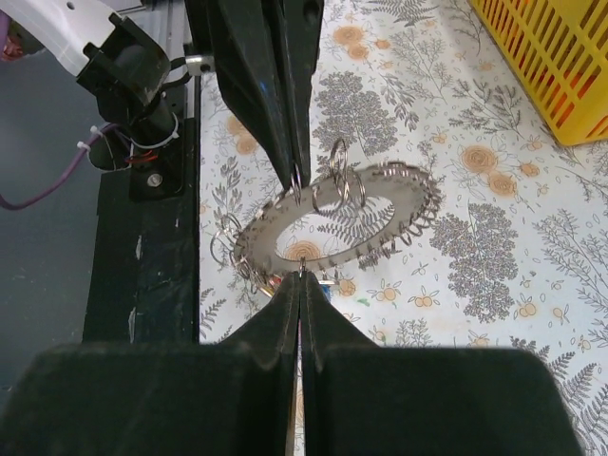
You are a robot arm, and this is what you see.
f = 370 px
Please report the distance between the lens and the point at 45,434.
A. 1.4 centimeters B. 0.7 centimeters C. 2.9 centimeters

C

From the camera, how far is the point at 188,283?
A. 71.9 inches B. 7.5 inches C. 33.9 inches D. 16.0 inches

D

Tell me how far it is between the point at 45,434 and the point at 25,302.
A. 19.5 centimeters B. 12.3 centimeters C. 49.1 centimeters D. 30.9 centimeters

C

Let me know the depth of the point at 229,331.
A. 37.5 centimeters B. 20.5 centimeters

A

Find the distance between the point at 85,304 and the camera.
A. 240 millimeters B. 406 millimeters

B

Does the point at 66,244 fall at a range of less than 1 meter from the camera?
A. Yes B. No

A

